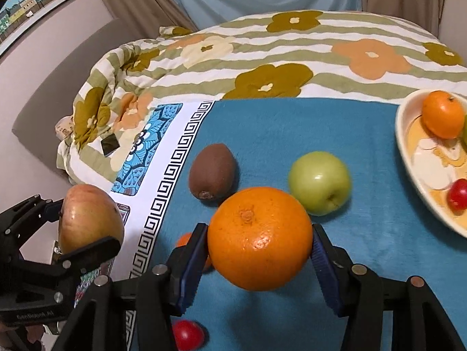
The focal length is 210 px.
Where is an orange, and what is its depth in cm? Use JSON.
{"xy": [260, 231], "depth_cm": 9.3}
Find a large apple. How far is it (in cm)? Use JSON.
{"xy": [318, 178], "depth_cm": 15.6}
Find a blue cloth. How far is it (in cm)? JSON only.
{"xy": [280, 337], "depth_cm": 13.8}
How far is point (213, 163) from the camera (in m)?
0.20
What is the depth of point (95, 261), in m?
0.10
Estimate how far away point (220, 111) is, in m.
0.30
